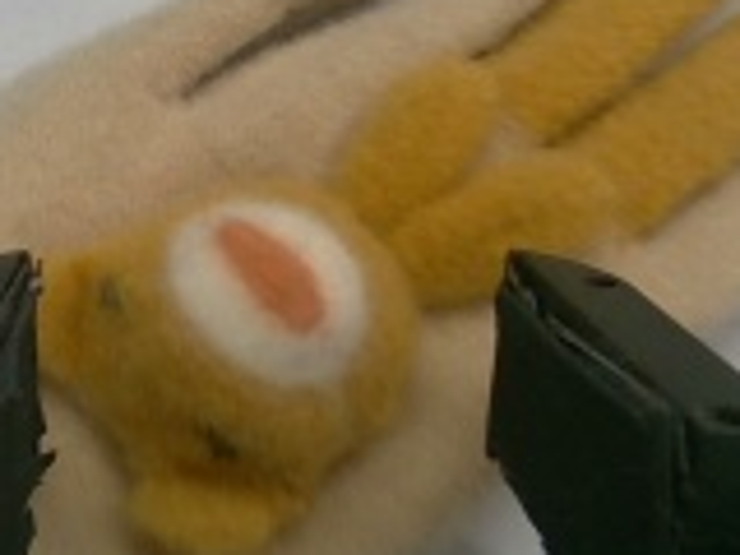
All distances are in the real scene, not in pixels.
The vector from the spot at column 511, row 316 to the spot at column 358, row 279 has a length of 1.9 cm.
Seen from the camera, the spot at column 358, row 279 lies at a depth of 10.9 cm.
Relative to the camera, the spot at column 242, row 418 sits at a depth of 10.4 cm.
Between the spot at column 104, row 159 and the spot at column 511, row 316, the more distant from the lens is the spot at column 104, row 159.
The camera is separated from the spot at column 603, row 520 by 8.3 cm.
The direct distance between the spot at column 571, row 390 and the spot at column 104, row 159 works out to 6.6 cm.
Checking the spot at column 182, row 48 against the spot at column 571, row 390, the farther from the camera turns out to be the spot at column 182, row 48.
